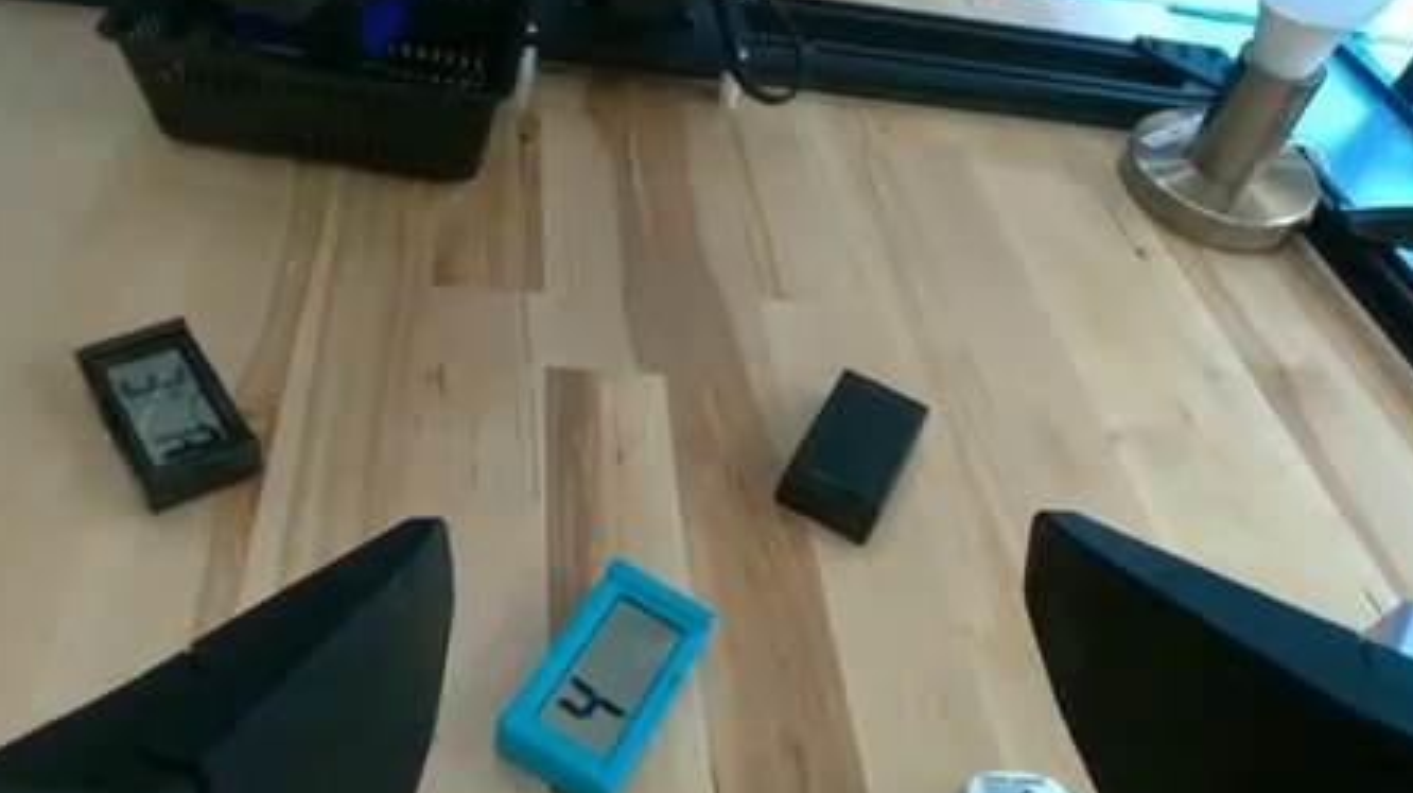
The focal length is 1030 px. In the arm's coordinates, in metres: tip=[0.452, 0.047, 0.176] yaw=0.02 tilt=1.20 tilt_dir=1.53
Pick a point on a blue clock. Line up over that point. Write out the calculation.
Blue clock: at (574, 730)
Going straight down, the gripper lands: below the image
Error right in the image: about -0.012 m
Error up in the image: about 0.069 m
Image right, in the arm's axes = (cos(yaw), sin(yaw)) = (cos(0.02), sin(0.02)) = (1.000, 0.020)
Image up, in the arm's axes = (-sin(yaw), cos(yaw)) = (-0.020, 1.000)
Move = error right * image right + error up * image up = -0.012 * (1.000, 0.020) + 0.069 * (-0.020, 1.000) = (-0.013, 0.069) m
Goal = tip + move = (0.452, 0.047) + (-0.013, 0.069) = (0.439, 0.116) m
Length of the move = sqrt((-0.013)^2 + 0.069^2) = 0.070 m
Lined up to begin with (within 0.02 m)? 0.070 >= 0.02, so no
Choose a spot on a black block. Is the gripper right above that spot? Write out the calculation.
Black block: at (857, 444)
Going straight down, the gripper lands: below the image
Error right in the image: about 0.080 m
Error up in the image: about 0.180 m
Image right, in the arm's axes = (cos(yaw), sin(yaw)) = (cos(0.02), sin(0.02)) = (1.000, 0.020)
Image up, in the arm's axes = (-sin(yaw), cos(yaw)) = (-0.020, 1.000)
Move = error right * image right + error up * image up = 0.080 * (1.000, 0.020) + 0.180 * (-0.020, 1.000) = (0.076, 0.182) m
Goal = tip + move = (0.452, 0.047) + (0.076, 0.182) = (0.528, 0.229) m
Length of the move = sqrt(0.076^2 + 0.182^2) = 0.197 m
Lined up (within 0.02 m)? 0.197 >= 0.02, so no
